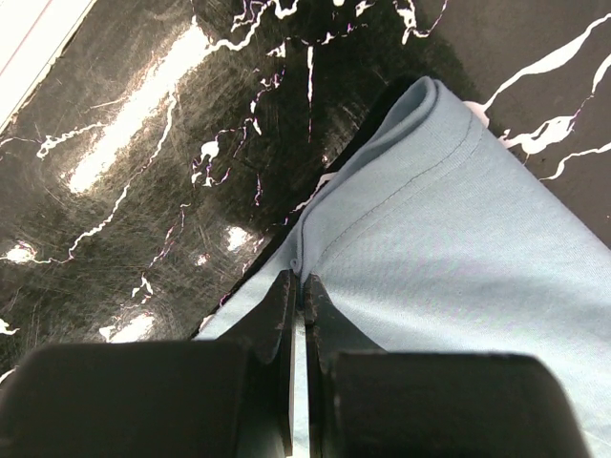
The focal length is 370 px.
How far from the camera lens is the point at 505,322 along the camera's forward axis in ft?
0.598

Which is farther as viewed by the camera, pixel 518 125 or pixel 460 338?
pixel 460 338

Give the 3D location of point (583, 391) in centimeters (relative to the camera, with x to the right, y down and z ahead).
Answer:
(17.0, 9.8, 22.6)

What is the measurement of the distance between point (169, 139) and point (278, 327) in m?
0.084

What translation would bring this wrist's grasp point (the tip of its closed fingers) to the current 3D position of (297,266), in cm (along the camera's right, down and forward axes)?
(-0.2, -0.6, -0.4)

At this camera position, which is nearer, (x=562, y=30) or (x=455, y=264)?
(x=562, y=30)

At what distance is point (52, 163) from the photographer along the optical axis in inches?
5.26

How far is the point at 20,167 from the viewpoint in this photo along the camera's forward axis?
0.133m

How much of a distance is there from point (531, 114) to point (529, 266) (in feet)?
0.216

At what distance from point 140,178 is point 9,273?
7.4 centimetres

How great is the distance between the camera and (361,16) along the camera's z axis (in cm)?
11.9

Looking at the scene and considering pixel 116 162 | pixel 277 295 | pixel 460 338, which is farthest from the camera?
pixel 460 338

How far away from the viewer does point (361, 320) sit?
0.169m

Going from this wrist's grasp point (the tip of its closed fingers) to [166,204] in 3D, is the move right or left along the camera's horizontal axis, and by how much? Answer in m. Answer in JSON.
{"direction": "left", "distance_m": 0.053}

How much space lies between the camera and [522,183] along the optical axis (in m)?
0.142

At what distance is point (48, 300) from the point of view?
0.534ft

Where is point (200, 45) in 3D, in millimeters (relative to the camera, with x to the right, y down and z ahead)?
(-34, -60, 119)

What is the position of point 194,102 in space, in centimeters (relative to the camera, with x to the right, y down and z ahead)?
(-3.9, -4.5, 12.8)

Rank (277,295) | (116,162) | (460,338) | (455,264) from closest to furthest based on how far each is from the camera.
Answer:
(277,295) < (116,162) < (455,264) < (460,338)

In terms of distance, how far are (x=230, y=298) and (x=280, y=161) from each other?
69 millimetres

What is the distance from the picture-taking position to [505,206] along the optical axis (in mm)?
146

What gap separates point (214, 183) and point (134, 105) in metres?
0.038

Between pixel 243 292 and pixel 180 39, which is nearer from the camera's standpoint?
pixel 180 39

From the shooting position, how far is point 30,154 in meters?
0.131

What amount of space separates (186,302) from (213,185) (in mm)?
61

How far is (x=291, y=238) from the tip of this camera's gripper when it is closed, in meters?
0.018

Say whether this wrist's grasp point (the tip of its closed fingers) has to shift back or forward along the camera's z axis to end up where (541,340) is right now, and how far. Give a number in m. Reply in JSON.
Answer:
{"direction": "forward", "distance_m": 0.045}
